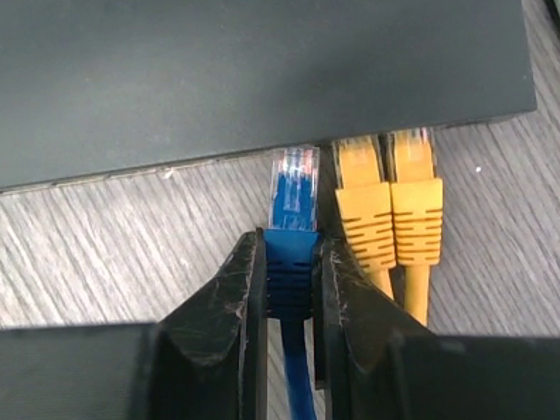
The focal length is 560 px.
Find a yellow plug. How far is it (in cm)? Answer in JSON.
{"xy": [365, 194], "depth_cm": 13.7}
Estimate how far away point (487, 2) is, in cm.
12.8
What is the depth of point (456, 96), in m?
0.128
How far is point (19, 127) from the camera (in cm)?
12.9
